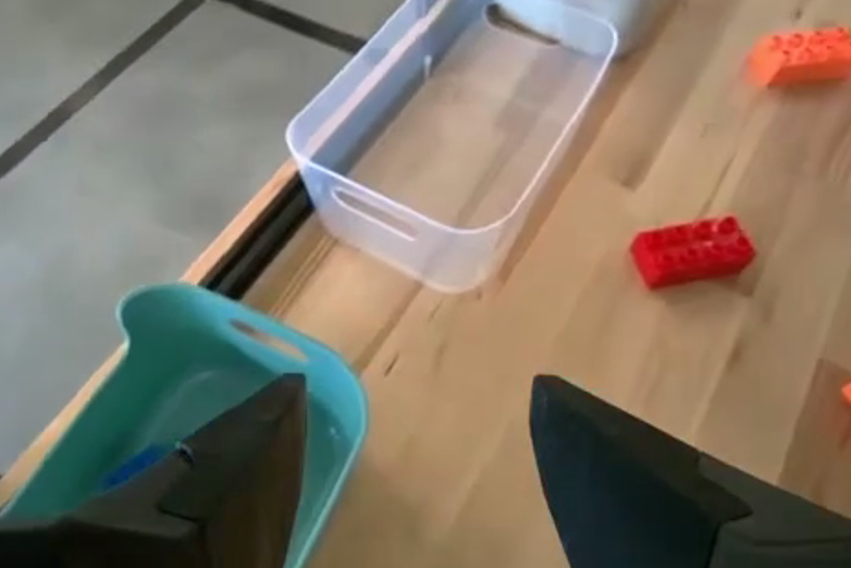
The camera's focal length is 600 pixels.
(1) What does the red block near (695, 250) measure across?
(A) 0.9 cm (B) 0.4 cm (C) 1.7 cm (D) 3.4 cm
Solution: D
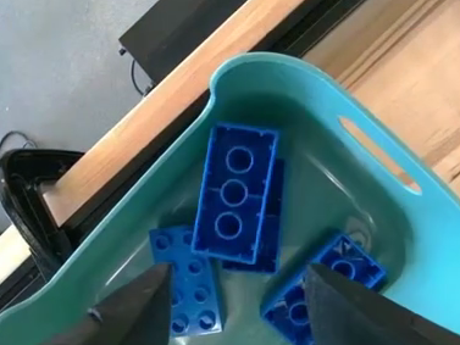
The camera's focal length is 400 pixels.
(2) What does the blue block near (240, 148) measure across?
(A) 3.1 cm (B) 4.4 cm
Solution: A
